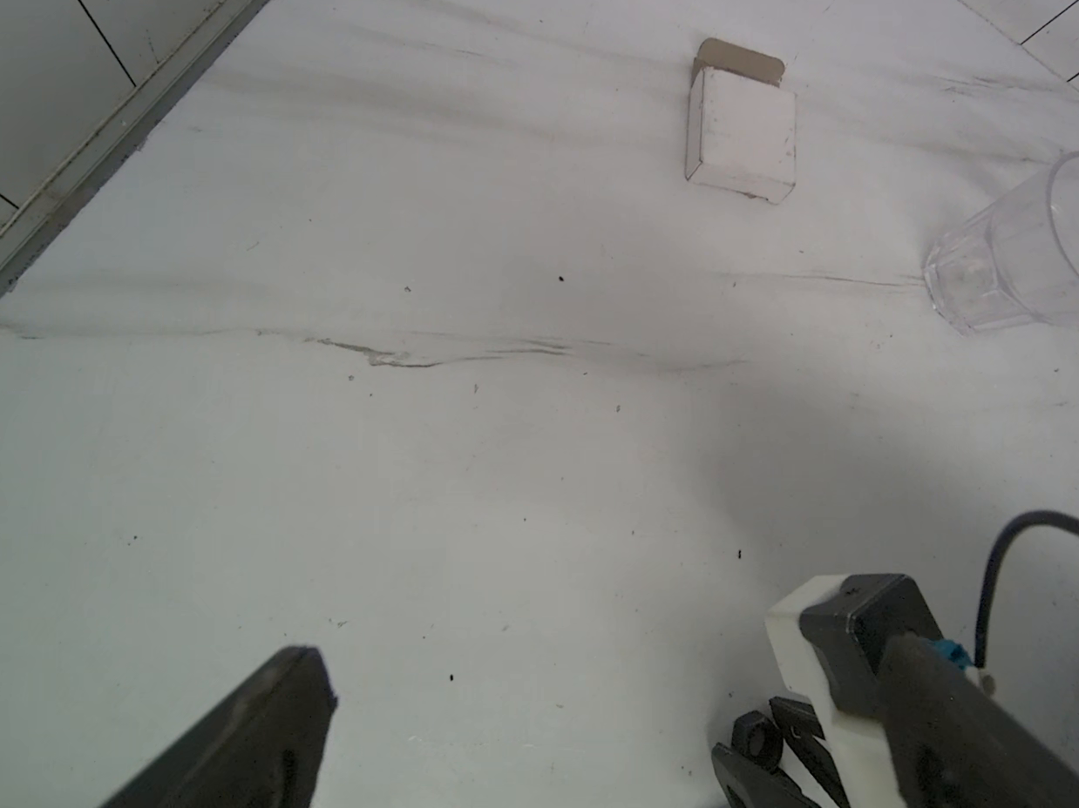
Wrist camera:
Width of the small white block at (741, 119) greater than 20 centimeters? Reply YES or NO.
NO
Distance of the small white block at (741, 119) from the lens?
about 340 millimeters
